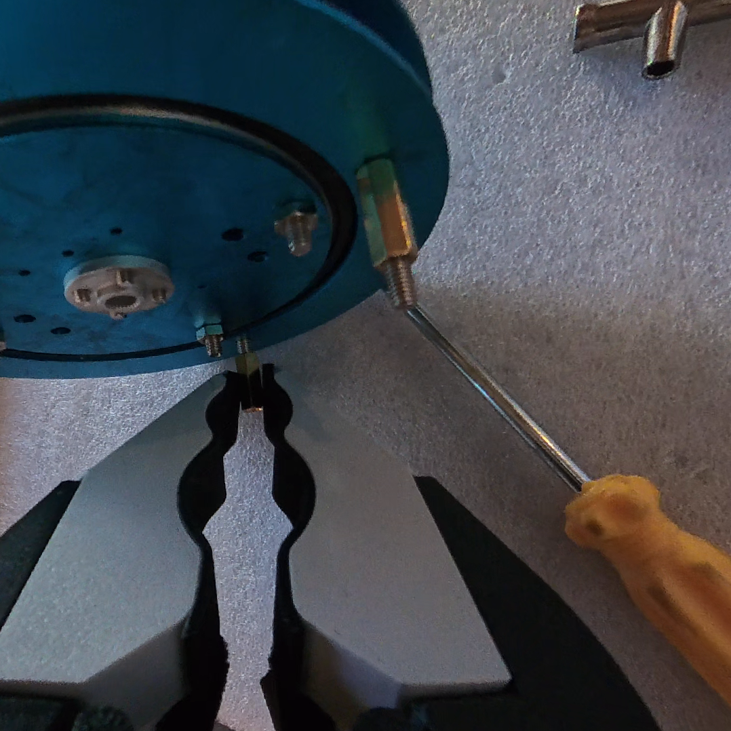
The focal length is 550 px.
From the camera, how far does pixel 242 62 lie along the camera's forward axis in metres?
0.063

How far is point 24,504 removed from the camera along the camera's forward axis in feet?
0.557

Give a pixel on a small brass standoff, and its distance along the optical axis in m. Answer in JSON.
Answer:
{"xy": [249, 386], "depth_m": 0.132}

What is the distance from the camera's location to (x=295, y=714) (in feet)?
0.431

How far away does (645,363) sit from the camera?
12.8 centimetres

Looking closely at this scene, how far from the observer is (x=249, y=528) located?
14.5 centimetres

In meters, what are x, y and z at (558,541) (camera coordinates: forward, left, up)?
(0.126, -0.040, -0.040)

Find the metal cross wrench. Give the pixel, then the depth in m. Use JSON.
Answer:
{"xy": [725, 0], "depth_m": 0.129}

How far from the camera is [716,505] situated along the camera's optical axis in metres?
0.120

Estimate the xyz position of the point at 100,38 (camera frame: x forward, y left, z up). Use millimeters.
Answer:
(55, 28, 33)

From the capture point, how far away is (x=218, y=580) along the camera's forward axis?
0.145 meters

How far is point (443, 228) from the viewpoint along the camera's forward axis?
0.144 meters

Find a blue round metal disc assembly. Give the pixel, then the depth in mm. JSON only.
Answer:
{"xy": [41, 70], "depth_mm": 56}
